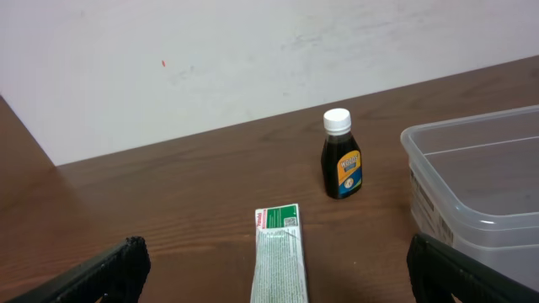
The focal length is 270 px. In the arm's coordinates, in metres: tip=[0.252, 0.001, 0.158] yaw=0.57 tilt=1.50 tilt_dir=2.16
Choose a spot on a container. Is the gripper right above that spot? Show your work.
Container: at (474, 152)
Going straight down, the gripper lands: below the picture
Gap right in the picture ≈ 0.192 m
Gap up in the picture ≈ 0.175 m
Picture right, in the arm's axes = (cos(yaw), sin(yaw)) = (cos(0.57), sin(0.57)) = (0.842, 0.540)
Picture up, in the arm's axes = (-sin(yaw), cos(yaw)) = (-0.540, 0.842)
Move = gap right · picture right + gap up · picture up = 0.192 · (0.842, 0.540) + 0.175 · (-0.540, 0.842) = (0.067, 0.251) m
New position = tip + move = (0.252, 0.001) + (0.067, 0.251) = (0.319, 0.252) m
Distance to move = √(0.067² + 0.251²) = 0.260 m
Lined up (within 0.02 m)? 0.260 ≥ 0.02, so no
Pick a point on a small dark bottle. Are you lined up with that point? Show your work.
Small dark bottle: at (341, 152)
Going straight down, the gripper lands: below the picture
Gap right in the picture ≈ 0.062 m
Gap up in the picture ≈ 0.207 m
Picture right, in the arm's axes = (cos(yaw), sin(yaw)) = (cos(0.57), sin(0.57)) = (0.842, 0.540)
Picture up, in the arm's axes = (-sin(yaw), cos(yaw)) = (-0.540, 0.842)
Move = gap right · picture right + gap up · picture up = 0.062 · (0.842, 0.540) + 0.207 · (-0.540, 0.842) = (-0.060, 0.208) m
New position = tip + move = (0.252, 0.001) + (-0.060, 0.208) = (0.192, 0.209) m
Distance to move = √((-0.060)² + 0.208²) = 0.216 m
Lined up (within 0.02 m)? 0.216 ≥ 0.02, so no
